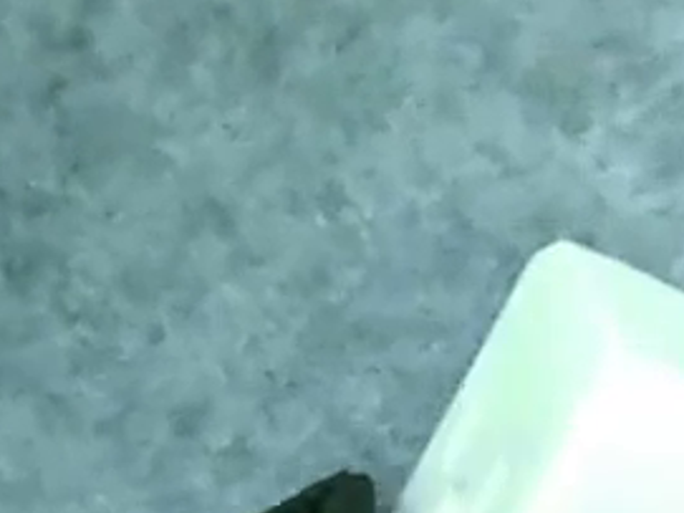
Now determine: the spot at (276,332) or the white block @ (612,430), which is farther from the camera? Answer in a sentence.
The spot at (276,332) is deeper.
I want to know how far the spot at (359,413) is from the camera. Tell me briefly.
Somewhere near 4.9 inches.
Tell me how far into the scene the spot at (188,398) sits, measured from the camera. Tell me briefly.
Close to 5.1 inches.
